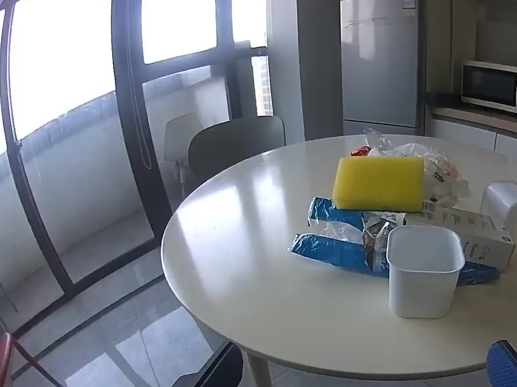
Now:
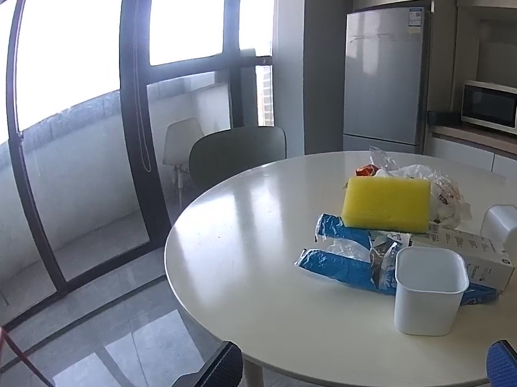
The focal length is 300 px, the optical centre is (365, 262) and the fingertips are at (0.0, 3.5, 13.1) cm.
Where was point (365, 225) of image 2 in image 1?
[357, 205]
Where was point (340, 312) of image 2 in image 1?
[337, 298]
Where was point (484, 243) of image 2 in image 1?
[483, 221]
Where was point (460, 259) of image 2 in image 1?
[455, 237]
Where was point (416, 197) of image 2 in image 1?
[408, 175]
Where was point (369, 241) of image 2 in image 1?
[362, 222]
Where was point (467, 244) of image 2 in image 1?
[464, 222]
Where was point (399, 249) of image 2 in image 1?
[392, 229]
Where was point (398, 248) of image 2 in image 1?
[390, 228]
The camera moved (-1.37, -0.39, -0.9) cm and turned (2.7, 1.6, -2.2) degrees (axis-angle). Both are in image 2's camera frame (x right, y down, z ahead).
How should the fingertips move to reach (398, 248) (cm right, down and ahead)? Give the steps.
Same point in image 1: (390, 228)
Lens distortion: too large to triangulate
Depth by eye ≈ 28.9 cm
Right of the camera = (x - centre x) * depth / focal length = (398 - 365) * 28.9 / 300 = 3.2 cm
Down from the camera = (y - centre y) * depth / focal length = (248 - 262) * 28.9 / 300 = -1.3 cm
From the fingertips = (right, down, depth) - fingertips = (3.2, -1.3, 28.9) - (0.0, 3.5, 13.1) = (3.2, -4.8, 15.8) cm
Would the fingertips close on that exact spot? no
